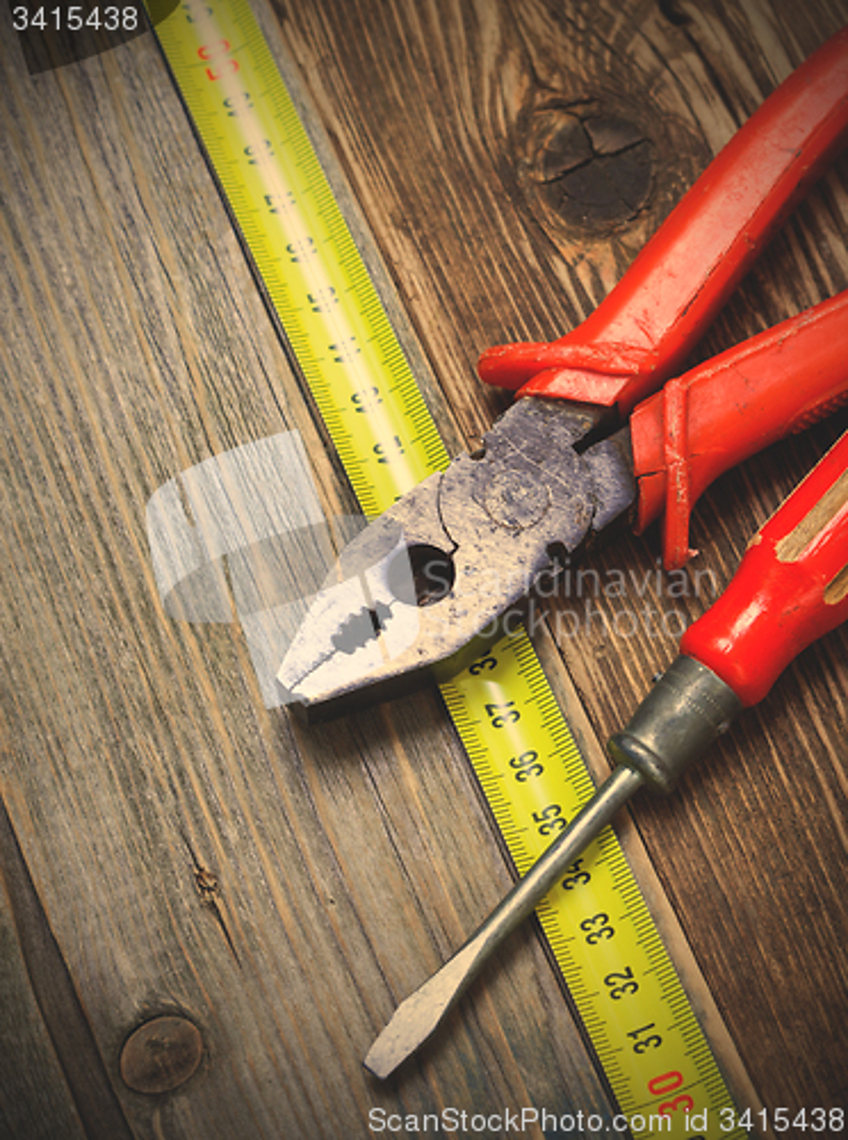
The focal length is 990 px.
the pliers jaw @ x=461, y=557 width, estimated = 3cm
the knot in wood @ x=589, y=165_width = 2cm
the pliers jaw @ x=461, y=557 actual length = 7cm
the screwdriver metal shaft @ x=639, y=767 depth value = 16cm
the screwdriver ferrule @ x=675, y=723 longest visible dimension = 2cm
